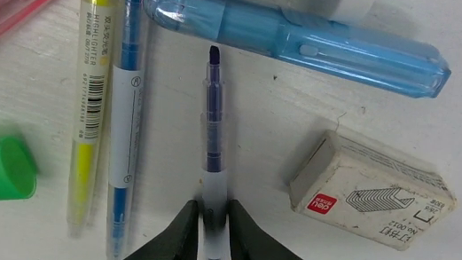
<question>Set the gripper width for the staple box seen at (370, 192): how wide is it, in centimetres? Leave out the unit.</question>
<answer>3.5</answer>
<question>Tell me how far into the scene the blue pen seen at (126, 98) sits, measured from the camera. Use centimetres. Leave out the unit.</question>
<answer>11.9</answer>
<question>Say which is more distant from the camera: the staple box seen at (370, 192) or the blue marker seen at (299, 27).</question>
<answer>staple box</answer>
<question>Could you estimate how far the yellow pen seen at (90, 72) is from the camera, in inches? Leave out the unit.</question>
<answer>4.4</answer>
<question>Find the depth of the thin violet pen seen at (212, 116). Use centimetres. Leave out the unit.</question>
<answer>12.2</answer>
